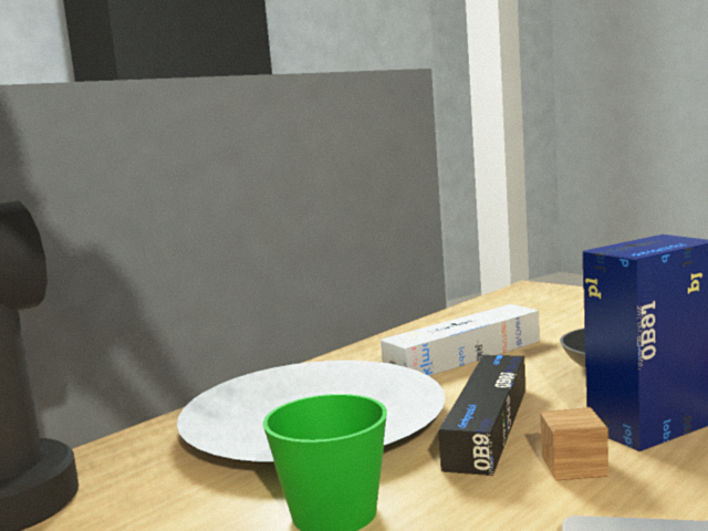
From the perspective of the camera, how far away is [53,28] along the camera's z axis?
2.58 m

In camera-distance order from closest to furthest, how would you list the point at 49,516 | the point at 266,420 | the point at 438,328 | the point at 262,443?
the point at 266,420
the point at 49,516
the point at 262,443
the point at 438,328

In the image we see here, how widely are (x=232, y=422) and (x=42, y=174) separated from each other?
35.0cm

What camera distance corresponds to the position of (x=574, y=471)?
0.60 meters

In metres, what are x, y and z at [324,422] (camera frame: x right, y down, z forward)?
(-0.022, 0.119, 0.605)

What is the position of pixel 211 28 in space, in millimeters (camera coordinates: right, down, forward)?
(-456, -761, 2557)

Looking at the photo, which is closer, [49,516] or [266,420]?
[266,420]

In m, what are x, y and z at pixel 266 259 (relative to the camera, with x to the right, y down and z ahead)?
(-0.121, -0.008, 1.095)

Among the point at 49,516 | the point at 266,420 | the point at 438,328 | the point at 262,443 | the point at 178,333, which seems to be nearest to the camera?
the point at 266,420

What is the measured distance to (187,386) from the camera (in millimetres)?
1020

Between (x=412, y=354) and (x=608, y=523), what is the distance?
34.7 centimetres

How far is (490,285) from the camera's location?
7.235ft

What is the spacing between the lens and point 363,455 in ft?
1.76

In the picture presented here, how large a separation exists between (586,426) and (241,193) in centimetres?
60.4

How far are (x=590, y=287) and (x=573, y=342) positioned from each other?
220 mm

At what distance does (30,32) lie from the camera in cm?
254.0

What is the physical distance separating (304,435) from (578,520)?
0.20 m

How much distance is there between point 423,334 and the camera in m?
0.87

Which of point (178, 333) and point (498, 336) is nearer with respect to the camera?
point (498, 336)

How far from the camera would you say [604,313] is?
2.111ft

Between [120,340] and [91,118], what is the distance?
0.850ft

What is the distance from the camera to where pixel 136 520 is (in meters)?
0.59

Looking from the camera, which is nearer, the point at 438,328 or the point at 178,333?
the point at 438,328
